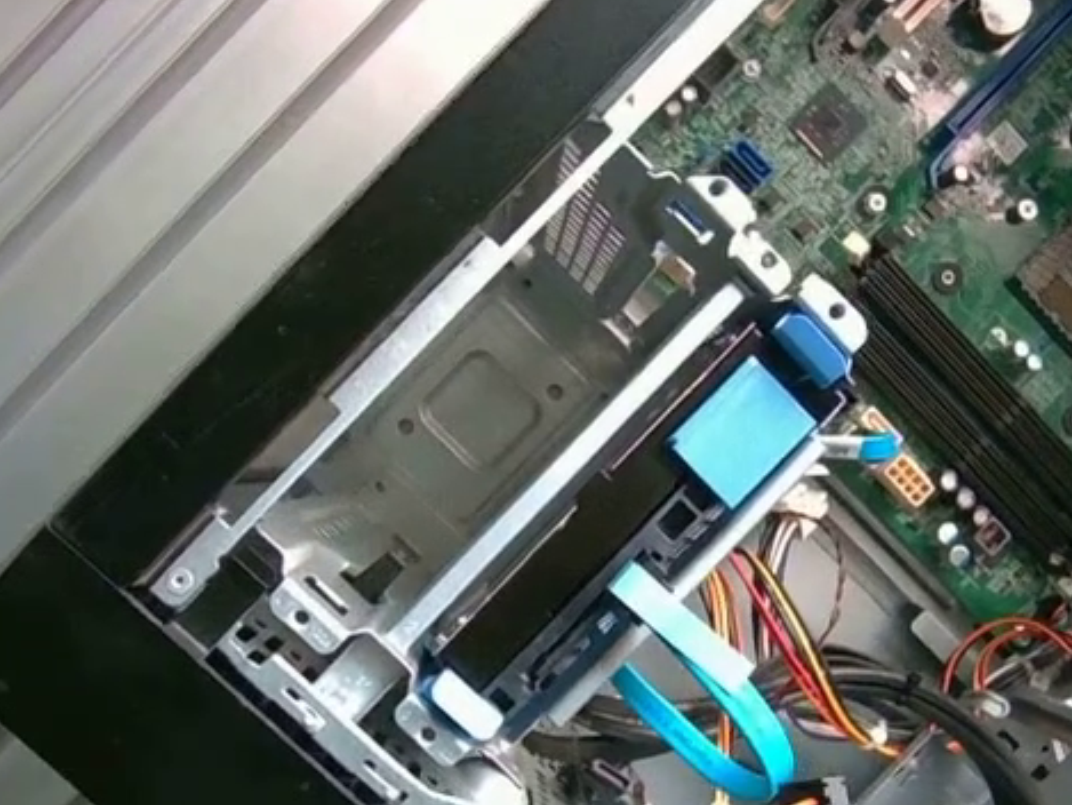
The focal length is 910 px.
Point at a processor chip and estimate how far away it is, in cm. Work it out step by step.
Location: (830, 122)
Endpoints: (806, 102), (848, 144)
Size in the image = √((848 − 806)² + (144 − 102)²) = 59 px
Actual size ≈ 2.2 cm
Depth = focal length × actual size ÷ size in the image = 910 × 2.2 ÷ 59 = 33.9 cm
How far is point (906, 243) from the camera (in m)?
0.335
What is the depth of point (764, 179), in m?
0.322
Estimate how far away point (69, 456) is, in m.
0.337
